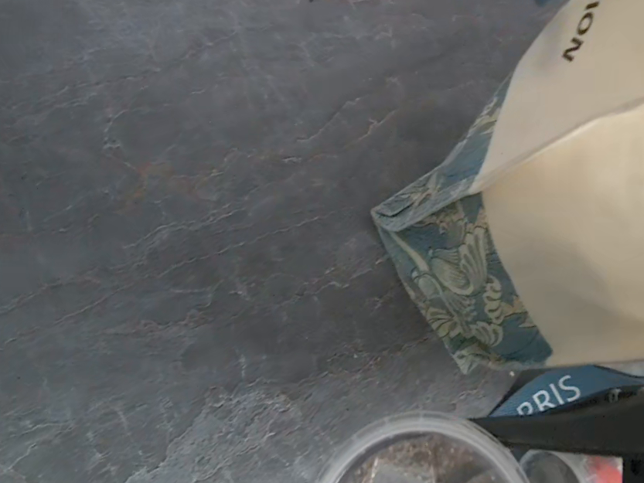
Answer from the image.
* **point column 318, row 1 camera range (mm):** 396
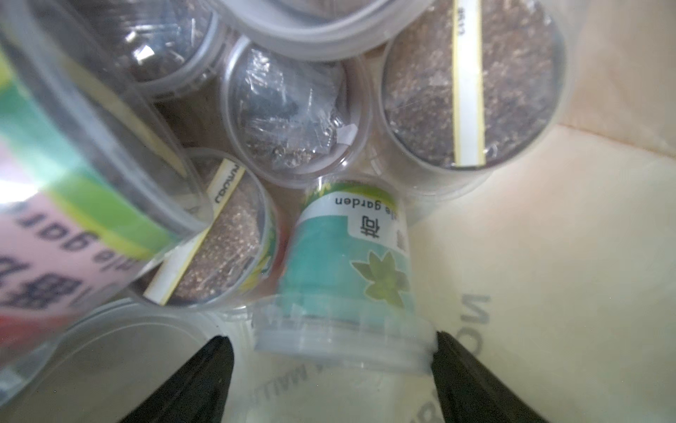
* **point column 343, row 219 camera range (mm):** 94
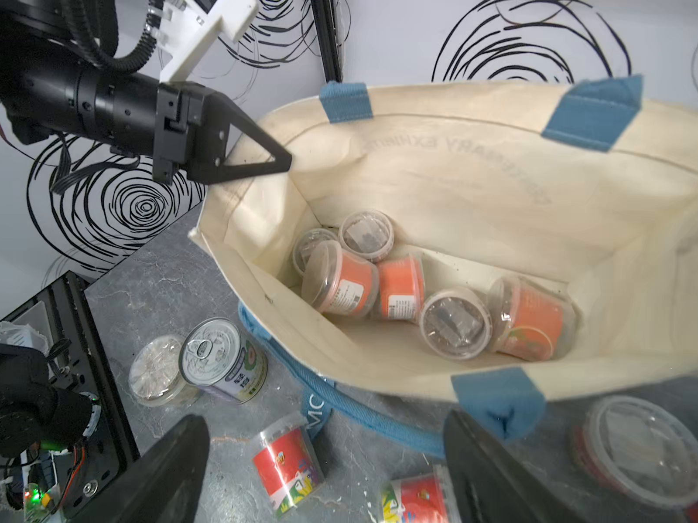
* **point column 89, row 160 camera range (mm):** 488
